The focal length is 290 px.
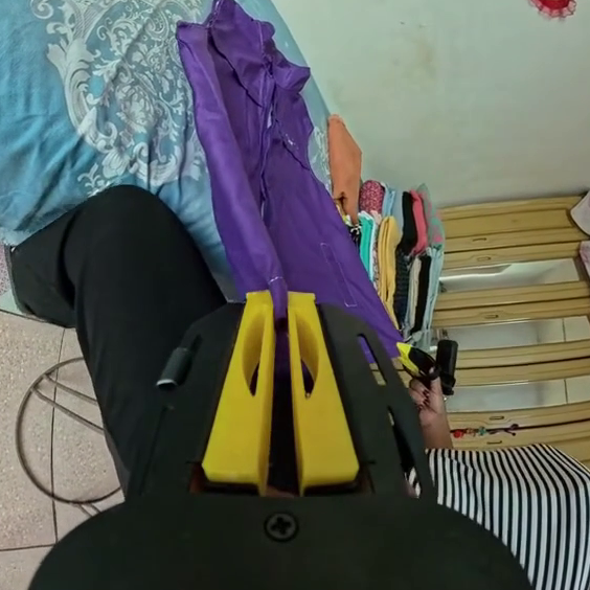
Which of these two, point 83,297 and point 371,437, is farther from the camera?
point 83,297

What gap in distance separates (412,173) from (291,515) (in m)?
1.988

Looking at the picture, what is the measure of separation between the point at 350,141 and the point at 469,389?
1.602 meters

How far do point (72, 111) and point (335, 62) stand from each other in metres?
1.240

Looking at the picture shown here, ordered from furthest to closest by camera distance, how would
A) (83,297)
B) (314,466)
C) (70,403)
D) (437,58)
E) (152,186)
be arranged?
1. (437,58)
2. (70,403)
3. (152,186)
4. (83,297)
5. (314,466)

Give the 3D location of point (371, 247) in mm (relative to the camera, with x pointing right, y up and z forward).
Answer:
(282, 174, 1049)

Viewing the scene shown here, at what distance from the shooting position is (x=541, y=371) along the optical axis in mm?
1401

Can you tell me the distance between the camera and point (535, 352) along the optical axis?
1.454 meters

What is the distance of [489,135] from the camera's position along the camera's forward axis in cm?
130.1

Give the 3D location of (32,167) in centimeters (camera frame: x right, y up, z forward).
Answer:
(-30.1, 15.1, 23.7)

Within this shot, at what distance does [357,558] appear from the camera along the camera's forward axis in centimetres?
4.0

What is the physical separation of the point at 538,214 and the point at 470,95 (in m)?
1.044

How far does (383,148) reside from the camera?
1.534 meters

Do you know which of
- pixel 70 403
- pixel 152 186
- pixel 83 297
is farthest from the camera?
pixel 70 403

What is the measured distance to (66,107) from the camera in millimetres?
222

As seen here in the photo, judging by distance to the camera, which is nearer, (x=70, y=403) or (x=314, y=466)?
(x=314, y=466)

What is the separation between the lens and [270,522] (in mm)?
46

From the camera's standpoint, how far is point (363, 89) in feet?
3.886

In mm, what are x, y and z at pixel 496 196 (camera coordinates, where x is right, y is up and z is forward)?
(1441, 710, 1757)

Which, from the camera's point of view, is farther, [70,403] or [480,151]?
[480,151]

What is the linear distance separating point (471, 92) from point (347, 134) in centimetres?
67.0

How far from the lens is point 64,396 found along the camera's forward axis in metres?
0.662

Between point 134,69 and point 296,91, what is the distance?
0.672m
